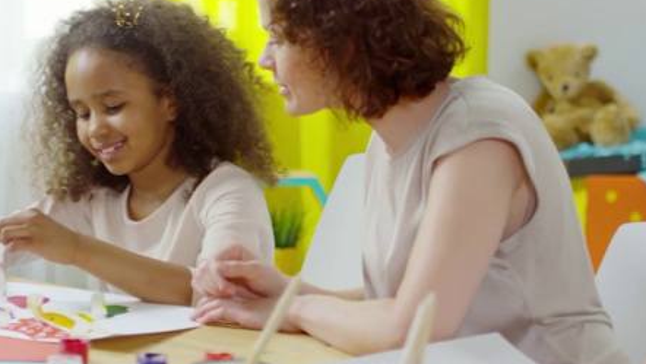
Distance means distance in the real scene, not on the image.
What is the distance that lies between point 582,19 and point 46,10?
1660 mm

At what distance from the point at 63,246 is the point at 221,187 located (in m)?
0.30

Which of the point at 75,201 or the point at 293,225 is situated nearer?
the point at 75,201

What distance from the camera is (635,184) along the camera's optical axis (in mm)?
2989

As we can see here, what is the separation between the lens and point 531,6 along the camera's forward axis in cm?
354

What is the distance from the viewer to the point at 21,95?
103 inches

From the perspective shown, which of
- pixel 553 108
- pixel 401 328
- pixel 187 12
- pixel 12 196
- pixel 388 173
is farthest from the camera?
pixel 553 108

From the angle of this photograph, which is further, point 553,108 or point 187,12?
point 553,108

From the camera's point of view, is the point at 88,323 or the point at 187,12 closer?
the point at 88,323

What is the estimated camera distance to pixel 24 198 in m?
2.67

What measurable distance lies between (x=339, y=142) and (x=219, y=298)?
5.76ft

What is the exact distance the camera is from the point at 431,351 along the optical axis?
1.15 meters

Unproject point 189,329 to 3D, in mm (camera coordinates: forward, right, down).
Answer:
(1354, -149, 165)

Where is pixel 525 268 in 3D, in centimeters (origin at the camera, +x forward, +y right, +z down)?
(136, 23, 10)

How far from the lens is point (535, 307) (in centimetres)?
135

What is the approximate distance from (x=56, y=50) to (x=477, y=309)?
2.98 feet

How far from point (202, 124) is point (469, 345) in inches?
32.5

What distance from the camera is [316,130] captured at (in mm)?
3086

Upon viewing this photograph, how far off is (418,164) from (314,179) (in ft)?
4.75

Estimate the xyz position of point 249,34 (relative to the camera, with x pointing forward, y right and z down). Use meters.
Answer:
(2.95, -0.18, -0.36)

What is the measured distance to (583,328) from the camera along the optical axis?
4.41ft

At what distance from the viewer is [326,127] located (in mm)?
3077

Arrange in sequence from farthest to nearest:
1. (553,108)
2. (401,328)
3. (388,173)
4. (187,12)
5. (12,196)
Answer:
(553,108) → (12,196) → (187,12) → (388,173) → (401,328)
